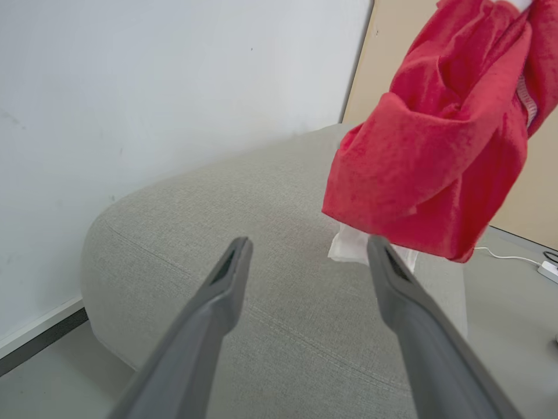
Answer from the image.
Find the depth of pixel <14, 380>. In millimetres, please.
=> 497 millimetres
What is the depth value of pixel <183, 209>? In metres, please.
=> 0.426 metres
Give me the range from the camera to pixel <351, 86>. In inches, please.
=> 54.8 inches
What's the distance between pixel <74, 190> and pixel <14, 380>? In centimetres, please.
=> 35.7 centimetres
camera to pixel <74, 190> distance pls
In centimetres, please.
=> 51.1 centimetres
